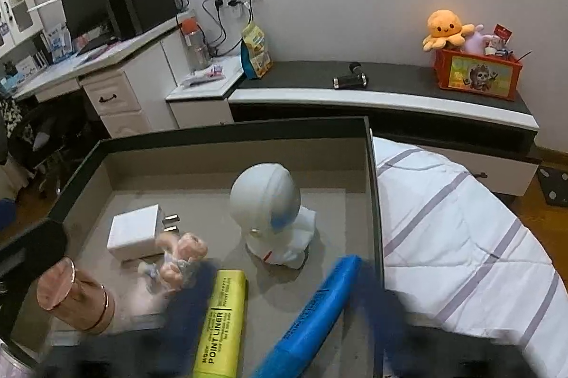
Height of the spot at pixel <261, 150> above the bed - 2.7 cm.
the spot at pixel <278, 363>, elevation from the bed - 2.6 cm.
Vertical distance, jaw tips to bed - 6.3 cm.
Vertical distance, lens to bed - 18.1 cm.
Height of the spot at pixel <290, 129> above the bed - 4.4 cm.
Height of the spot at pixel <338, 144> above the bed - 3.1 cm.
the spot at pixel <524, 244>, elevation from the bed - 0.0 cm.
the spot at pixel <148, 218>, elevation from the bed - 2.3 cm.
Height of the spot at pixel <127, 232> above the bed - 2.3 cm.
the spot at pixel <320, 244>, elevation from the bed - 0.0 cm.
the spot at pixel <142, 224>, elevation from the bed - 2.2 cm.
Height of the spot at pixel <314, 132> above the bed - 4.1 cm.
